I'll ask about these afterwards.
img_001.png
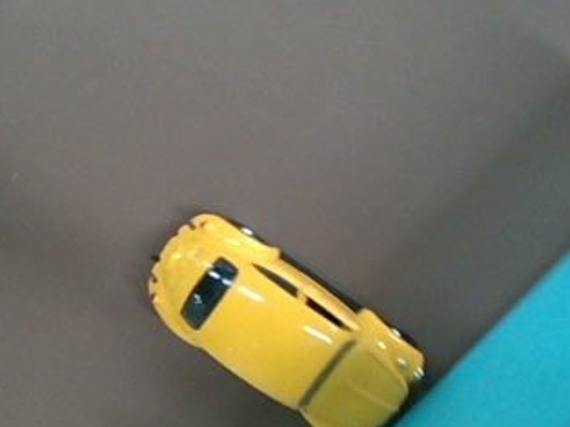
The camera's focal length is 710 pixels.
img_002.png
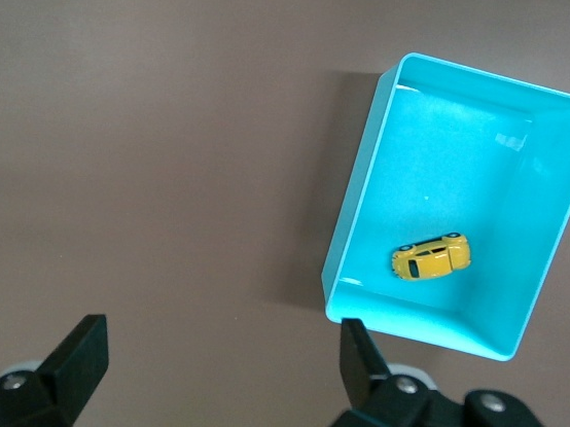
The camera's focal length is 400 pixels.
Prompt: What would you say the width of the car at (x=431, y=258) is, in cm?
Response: The car at (x=431, y=258): about 4.9 centimeters.

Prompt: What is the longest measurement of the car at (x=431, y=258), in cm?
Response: Best guess, 10.4 centimeters.

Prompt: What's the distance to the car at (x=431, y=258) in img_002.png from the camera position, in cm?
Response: About 53.4 centimeters.

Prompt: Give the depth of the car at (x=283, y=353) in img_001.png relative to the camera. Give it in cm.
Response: Around 24.6 centimeters.

